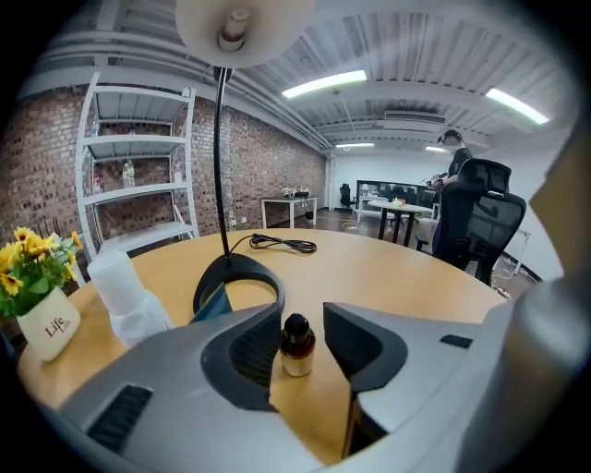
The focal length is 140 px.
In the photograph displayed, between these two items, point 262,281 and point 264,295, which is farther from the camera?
point 262,281

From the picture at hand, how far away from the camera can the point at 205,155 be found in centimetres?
165.7

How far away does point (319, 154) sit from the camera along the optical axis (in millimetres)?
4921

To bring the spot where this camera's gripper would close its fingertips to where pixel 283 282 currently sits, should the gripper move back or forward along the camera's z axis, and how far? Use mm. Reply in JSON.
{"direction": "forward", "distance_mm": 147}

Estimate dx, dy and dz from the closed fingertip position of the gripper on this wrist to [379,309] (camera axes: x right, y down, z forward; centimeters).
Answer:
(11.6, 6.6, 7.2)

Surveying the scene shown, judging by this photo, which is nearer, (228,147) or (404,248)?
(404,248)

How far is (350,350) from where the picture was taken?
0.208ft

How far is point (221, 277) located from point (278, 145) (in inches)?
135.91

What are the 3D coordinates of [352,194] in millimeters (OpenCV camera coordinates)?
(2097, -1491, 5132)

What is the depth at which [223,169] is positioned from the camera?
195.1 centimetres

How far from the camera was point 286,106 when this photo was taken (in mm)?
2157

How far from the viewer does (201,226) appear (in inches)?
71.58

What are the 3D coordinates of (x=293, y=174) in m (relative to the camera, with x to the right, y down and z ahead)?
(-0.140, -1.597, 3.629)

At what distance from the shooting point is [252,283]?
0.248 meters

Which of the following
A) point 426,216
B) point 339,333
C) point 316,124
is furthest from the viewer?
point 426,216

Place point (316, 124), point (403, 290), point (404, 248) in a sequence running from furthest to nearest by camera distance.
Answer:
point (316, 124) > point (404, 248) > point (403, 290)

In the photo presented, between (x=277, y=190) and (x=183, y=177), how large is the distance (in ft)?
6.667

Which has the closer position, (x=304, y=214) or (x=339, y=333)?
(x=339, y=333)

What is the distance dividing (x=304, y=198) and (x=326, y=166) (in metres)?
3.566

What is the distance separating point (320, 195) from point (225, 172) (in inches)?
161.18

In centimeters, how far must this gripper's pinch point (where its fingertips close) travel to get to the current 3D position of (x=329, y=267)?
20.8

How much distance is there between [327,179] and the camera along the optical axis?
543.1 cm

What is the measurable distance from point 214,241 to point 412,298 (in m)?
0.554

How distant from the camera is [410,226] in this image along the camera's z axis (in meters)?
1.708

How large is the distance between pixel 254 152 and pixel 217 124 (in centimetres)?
268.1

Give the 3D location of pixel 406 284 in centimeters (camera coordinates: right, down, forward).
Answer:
(21.9, 10.4, 23.1)

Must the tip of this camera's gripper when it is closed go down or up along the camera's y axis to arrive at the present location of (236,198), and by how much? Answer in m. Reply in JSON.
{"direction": "up", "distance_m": 0.658}
